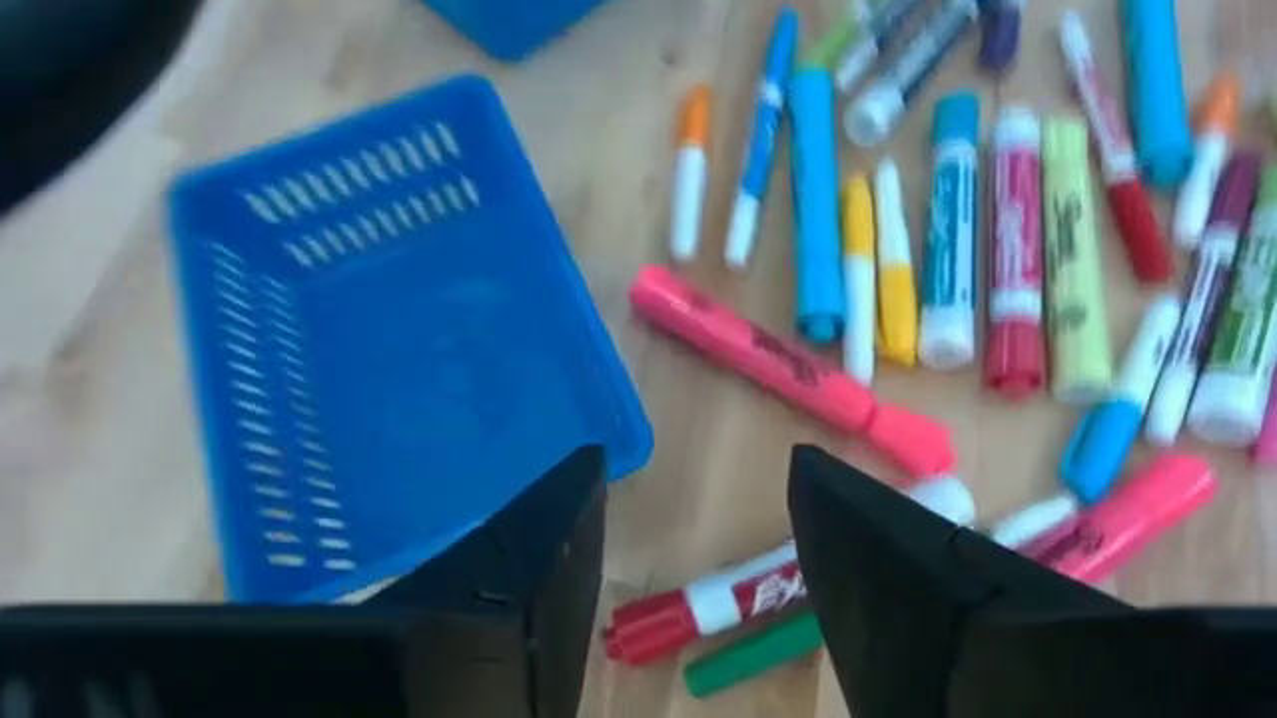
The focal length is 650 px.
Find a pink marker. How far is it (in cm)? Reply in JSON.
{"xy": [779, 365], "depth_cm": 22.2}
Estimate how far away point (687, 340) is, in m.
0.242
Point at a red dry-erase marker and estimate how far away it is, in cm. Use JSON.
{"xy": [747, 591], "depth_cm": 19.3}
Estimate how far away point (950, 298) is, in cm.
22.8
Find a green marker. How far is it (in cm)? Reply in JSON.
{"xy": [787, 641], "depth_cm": 19.1}
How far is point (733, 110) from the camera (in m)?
0.286
